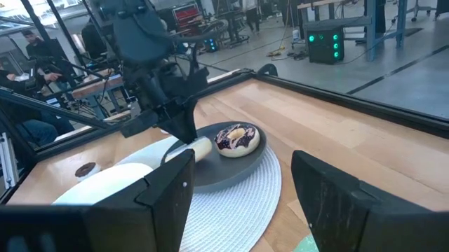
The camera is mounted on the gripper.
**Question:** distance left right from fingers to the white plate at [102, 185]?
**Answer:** left: 227 mm

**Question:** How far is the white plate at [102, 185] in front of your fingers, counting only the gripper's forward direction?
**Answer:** about 241 mm

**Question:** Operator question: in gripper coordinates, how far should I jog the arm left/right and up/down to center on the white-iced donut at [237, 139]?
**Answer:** right: 12 mm, down: 105 mm

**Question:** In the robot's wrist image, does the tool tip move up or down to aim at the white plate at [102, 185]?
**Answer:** down

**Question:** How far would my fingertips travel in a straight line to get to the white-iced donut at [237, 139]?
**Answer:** about 282 mm

